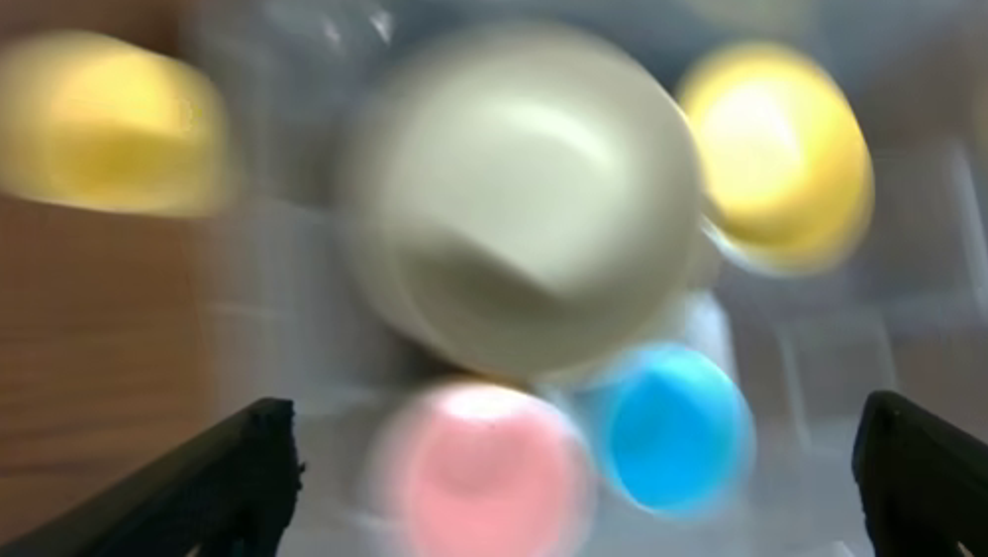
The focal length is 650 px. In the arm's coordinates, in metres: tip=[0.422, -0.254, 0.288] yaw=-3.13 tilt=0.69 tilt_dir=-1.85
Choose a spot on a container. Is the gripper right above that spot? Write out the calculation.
Container: pixel (939, 318)
Going straight down, the gripper lands at: (454, 361)
Error right in the image ~ 0.304 m
Error up in the image ~ 0.023 m
Image right, in the arm's axes = (cos(yaw), sin(yaw)) = (cos(-3.13), sin(-3.13)) = (-1.000, -0.012)
Image up, in the arm's axes = (-sin(yaw), cos(yaw)) = (0.012, -1.000)
Move = error right * image right + error up * image up = 0.304 * (-1.000, -0.012) + 0.023 * (0.012, -1.000) = (-0.304, -0.027) m
Target = tip + move = (0.422, -0.254) + (-0.304, -0.027) = (0.118, -0.281) m
Length of the move = sqrt((-0.304)**2 + (-0.027)**2) = 0.305 m
Lined up (within 0.02 m)? 0.305 >= 0.02, so no
